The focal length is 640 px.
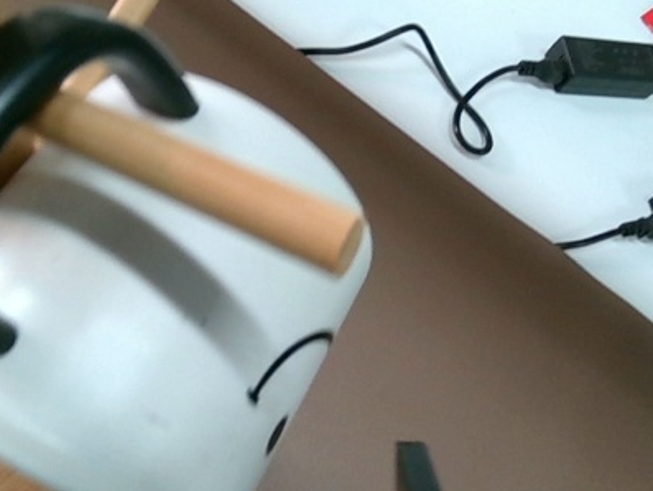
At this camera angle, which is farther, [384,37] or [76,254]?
[384,37]

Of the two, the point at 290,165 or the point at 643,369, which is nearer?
the point at 290,165

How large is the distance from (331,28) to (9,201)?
0.449 meters

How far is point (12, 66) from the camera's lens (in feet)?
0.298

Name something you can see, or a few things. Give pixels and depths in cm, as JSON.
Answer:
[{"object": "peg", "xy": [206, 187], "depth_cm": 8.9}]

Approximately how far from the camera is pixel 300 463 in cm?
39.7

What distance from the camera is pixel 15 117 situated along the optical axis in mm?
91

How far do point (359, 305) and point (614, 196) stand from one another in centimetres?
26.5

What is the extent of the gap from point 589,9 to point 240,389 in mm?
632

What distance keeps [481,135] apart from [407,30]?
11.3 centimetres

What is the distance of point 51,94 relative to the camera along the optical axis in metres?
0.097

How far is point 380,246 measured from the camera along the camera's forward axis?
46.6cm

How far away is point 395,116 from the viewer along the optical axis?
522mm

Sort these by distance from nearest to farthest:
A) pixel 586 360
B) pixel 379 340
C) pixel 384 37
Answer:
pixel 379 340 → pixel 586 360 → pixel 384 37

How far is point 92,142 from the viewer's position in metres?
0.096

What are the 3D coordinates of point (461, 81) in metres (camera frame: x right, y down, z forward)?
(0.117, -0.142, 0.550)

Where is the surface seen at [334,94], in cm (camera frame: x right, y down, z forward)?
(0.6, -11.9, 50.2)

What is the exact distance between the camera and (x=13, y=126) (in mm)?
91
